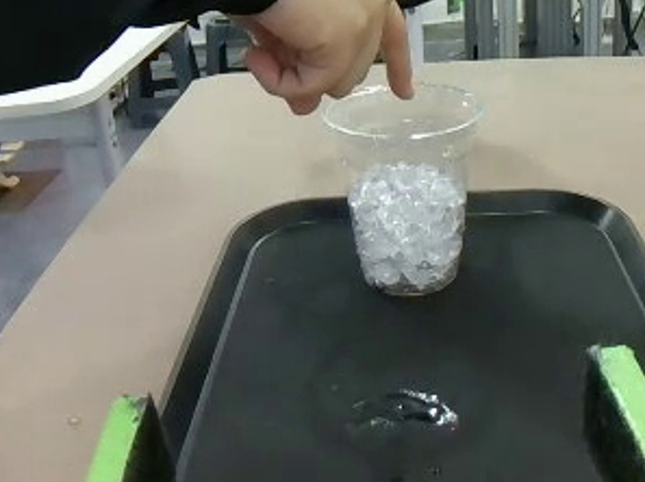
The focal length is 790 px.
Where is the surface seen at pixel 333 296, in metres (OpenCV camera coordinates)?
(0.006, 0.033, 0.468)

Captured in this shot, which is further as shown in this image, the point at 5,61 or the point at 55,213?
the point at 55,213

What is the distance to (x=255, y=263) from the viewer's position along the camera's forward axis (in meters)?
0.512

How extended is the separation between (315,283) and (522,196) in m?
0.163

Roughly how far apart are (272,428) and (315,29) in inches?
7.43

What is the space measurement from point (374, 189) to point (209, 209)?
20.7 centimetres

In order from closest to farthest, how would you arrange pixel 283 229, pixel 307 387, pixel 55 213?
pixel 307 387, pixel 283 229, pixel 55 213

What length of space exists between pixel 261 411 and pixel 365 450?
5.9cm

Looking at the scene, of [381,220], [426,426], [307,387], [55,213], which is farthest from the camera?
[55,213]

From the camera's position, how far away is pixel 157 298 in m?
0.488

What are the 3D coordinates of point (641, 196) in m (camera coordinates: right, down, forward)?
(0.234, -0.029, 0.546)

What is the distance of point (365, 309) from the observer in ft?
1.487

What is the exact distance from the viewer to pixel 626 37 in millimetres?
2308

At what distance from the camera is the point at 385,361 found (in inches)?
16.14

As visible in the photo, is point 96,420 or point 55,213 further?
point 55,213

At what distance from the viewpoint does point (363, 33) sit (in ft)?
1.232

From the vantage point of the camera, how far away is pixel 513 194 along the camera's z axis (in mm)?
540

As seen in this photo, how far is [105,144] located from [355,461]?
84.5 cm

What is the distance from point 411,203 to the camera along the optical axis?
0.419 m

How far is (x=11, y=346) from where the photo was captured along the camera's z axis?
1.479 feet

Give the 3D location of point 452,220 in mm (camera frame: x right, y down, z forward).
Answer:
(73, -11, 437)

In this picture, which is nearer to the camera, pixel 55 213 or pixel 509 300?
pixel 509 300

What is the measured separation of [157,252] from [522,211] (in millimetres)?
255
